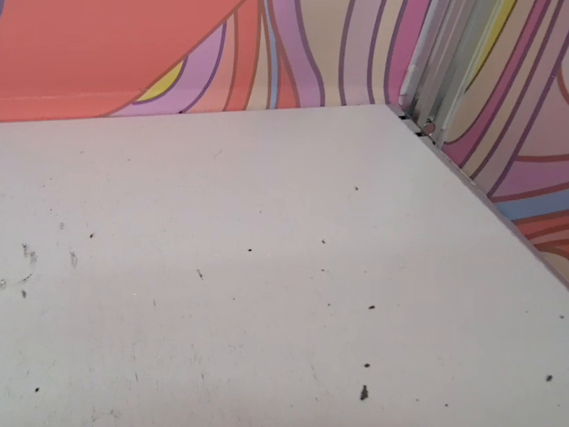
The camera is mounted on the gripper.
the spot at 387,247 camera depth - 300 millimetres.
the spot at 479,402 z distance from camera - 226 millimetres.
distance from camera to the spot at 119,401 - 183 millimetres.
